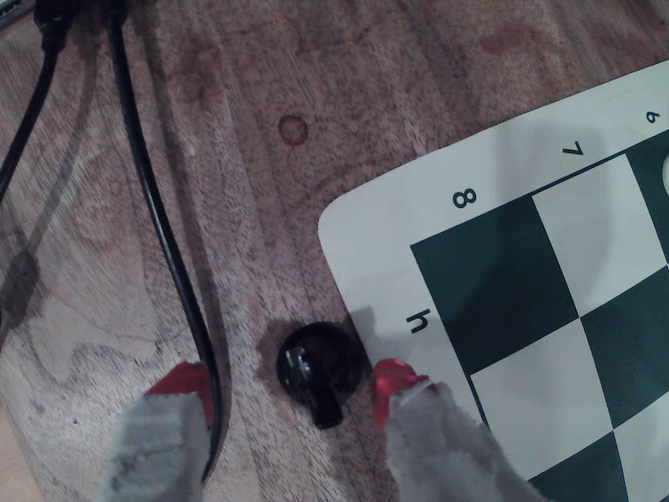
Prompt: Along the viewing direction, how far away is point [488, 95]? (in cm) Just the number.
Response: 15.2

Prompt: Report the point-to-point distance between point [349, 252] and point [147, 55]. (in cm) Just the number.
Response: 8.3

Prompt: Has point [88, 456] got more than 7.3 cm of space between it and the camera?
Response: Yes

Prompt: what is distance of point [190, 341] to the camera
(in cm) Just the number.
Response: 14.7

